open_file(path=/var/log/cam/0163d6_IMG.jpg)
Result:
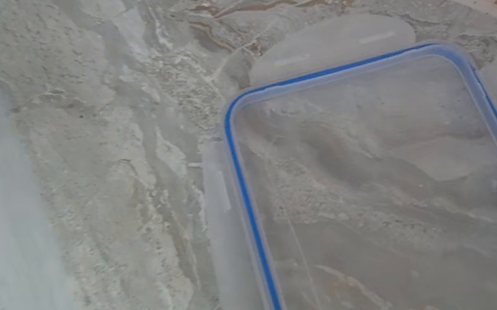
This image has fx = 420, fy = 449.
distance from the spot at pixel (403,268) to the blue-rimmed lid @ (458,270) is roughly 2.8 centimetres
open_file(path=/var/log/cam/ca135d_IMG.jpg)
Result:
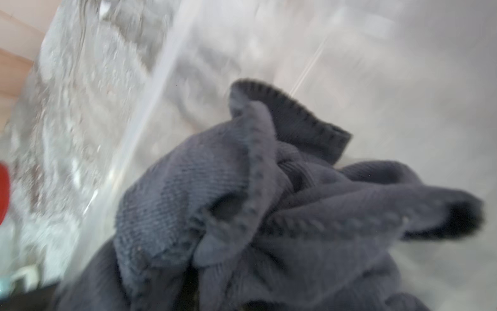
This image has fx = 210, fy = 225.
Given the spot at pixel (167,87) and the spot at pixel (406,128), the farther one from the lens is the spot at pixel (167,87).
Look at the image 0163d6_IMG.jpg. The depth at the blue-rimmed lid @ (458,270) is 22.0 centimetres.
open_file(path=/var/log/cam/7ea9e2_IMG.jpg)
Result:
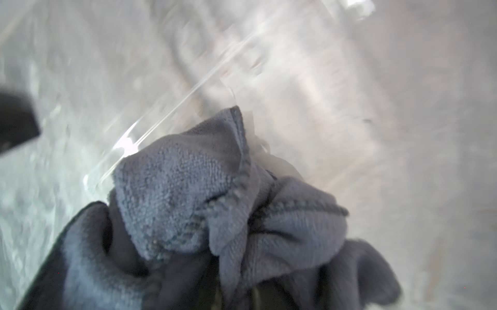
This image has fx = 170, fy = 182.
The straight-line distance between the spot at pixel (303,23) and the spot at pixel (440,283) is 20.4 centimetres.
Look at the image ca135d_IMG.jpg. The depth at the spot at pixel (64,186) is 22.1 centimetres.
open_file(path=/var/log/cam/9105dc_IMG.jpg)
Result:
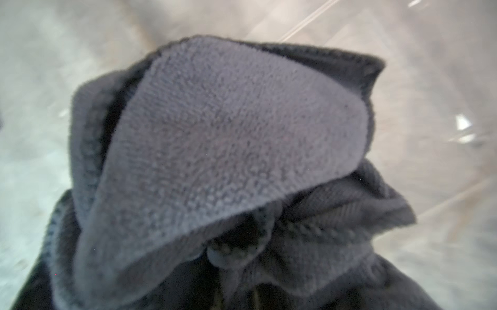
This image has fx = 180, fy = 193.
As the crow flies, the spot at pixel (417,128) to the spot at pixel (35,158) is 21.4 centimetres.
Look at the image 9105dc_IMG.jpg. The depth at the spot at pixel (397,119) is 9.1 centimetres.
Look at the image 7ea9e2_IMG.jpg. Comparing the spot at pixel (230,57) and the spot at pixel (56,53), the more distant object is the spot at pixel (56,53).
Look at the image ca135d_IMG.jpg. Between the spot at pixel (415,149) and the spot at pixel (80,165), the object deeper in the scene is the spot at pixel (80,165).
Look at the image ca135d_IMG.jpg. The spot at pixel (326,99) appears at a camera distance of 14.4 centimetres.
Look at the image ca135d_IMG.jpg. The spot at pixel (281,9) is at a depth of 15.7 centimetres.
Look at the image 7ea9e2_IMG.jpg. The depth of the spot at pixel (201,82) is 14.9 centimetres.
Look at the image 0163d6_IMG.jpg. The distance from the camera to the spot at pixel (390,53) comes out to 27.3 centimetres.
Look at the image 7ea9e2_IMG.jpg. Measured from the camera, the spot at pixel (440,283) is 12.2 centimetres away.
